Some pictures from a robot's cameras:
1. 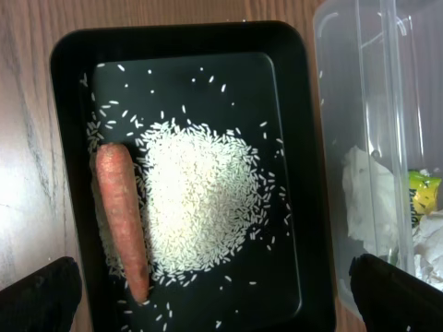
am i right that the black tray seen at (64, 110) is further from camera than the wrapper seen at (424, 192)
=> no
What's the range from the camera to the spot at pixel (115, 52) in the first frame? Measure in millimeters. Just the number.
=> 228
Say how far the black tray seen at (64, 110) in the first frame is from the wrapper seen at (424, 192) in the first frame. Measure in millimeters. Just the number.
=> 335
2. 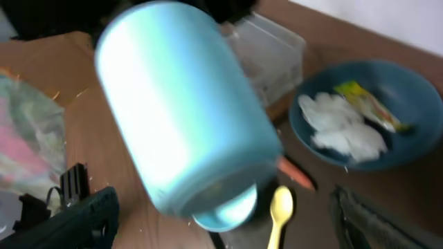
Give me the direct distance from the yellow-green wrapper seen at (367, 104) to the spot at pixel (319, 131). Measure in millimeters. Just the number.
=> 85
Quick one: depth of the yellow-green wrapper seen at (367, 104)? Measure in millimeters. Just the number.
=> 359
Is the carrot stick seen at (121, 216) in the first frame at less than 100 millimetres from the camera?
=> no
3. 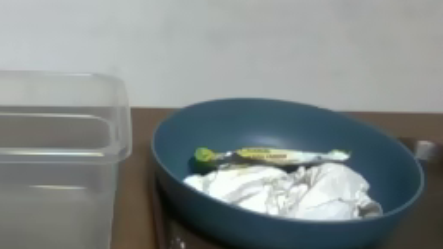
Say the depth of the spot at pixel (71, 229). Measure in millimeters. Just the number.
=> 337
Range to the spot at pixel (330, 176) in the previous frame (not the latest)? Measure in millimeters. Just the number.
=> 352
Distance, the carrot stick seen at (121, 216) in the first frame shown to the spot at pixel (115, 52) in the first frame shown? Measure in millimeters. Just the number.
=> 126
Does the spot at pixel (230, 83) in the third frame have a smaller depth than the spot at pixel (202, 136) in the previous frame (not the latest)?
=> no
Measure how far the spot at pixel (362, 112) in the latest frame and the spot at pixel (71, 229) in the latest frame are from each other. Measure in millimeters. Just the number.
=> 434
